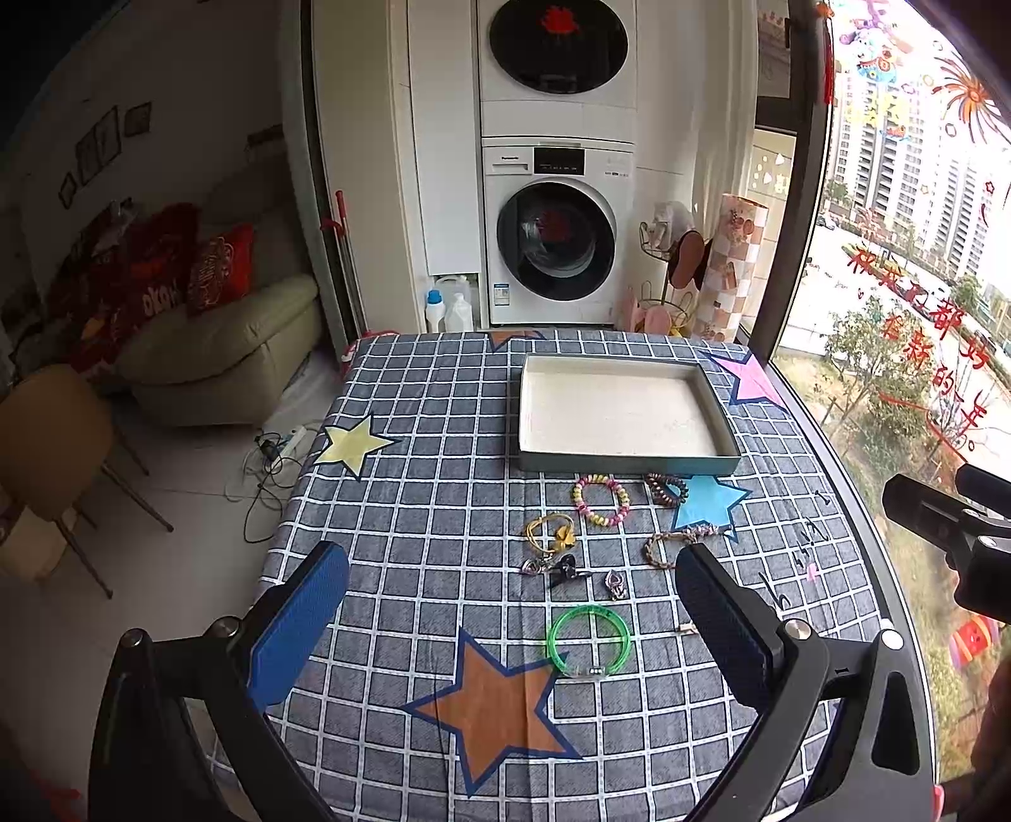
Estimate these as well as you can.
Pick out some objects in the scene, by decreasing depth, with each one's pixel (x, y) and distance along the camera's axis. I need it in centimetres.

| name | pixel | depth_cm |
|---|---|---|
| white plastic bottle | [435, 312] | 155.2 |
| white plastic bottle | [459, 318] | 155.1 |
| white washing machine | [557, 214] | 130.2 |
| white power strip | [290, 447] | 125.1 |
| red cushion | [220, 273] | 120.7 |
| beige sofa | [232, 363] | 101.3 |
| shallow rectangular tray | [578, 413] | 54.7 |
| dark brown beaded bracelet | [657, 484] | 45.9 |
| gold bracelet | [565, 538] | 40.2 |
| black hair clip | [565, 570] | 36.7 |

